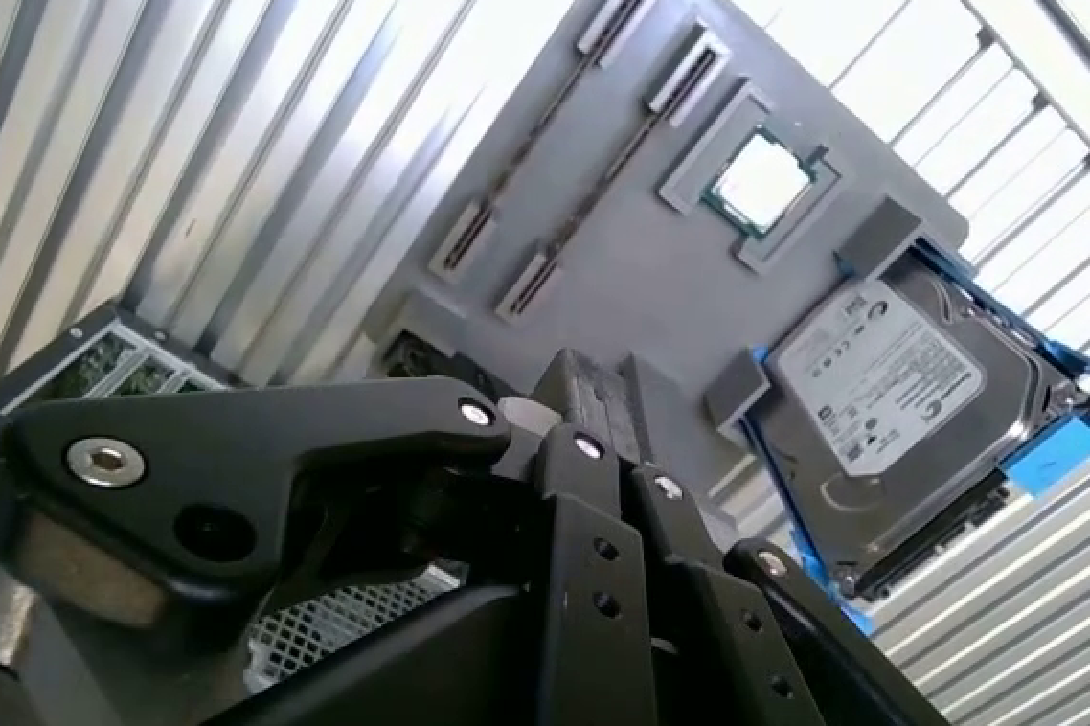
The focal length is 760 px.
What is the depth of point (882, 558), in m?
0.258
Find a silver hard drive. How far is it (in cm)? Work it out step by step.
Pixel: (908, 393)
Edges: (795, 511), (1000, 320)
Size in pixels = sqrt((1000 - 795)^2 + (511 - 320)^2) = 280 px
Physical size: about 10.0 cm
Distance = focal length * physical size / size in pixels = 760 * 10.0 / 280 = 27.1 cm
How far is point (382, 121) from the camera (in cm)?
32.8
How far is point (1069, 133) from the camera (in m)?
0.331
